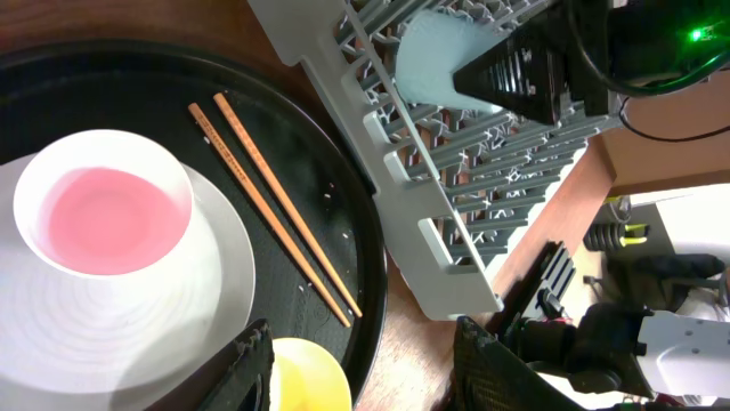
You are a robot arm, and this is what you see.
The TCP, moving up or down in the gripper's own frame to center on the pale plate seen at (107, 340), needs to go 12 centimetres down.
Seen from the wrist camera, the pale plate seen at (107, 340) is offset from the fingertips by 17 centimetres to the left.
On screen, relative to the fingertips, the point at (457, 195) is higher.
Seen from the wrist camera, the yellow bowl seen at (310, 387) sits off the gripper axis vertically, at 20 centimetres down.
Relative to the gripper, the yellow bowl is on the left.
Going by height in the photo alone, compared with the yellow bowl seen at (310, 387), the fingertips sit higher.
